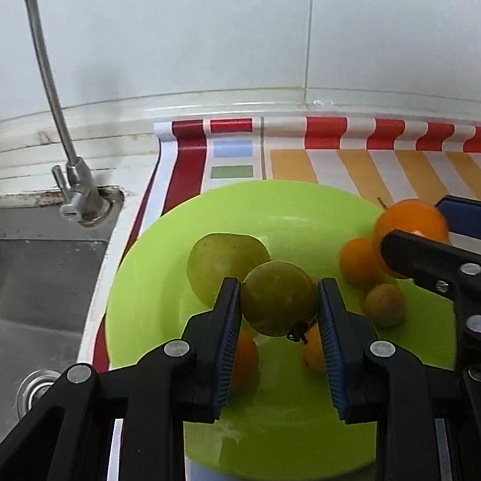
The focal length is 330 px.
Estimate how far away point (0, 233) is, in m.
0.265
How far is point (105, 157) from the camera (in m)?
0.335
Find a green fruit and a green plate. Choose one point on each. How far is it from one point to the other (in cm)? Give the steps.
Green fruit: at (279, 298), depth ≈ 10.8 cm
Green plate: at (283, 440), depth ≈ 13.3 cm
Offset in the image plane ≈ 8.5 cm
Depth offset = 13.3 − 10.8 = 2.5 cm
Total distance = √(offset in the image plane² + depth offset²) = √(8.5² + 2.5²) = 8.9 cm
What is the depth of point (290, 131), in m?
0.332
